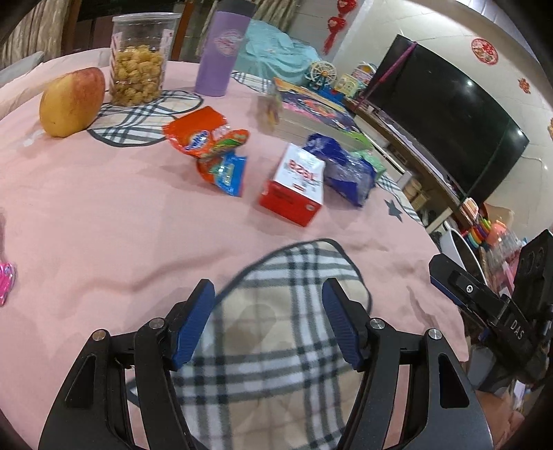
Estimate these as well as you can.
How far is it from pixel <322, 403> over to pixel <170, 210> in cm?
17.5 centimeters

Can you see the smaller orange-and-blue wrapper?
yes

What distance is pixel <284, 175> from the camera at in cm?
17.9 centimeters

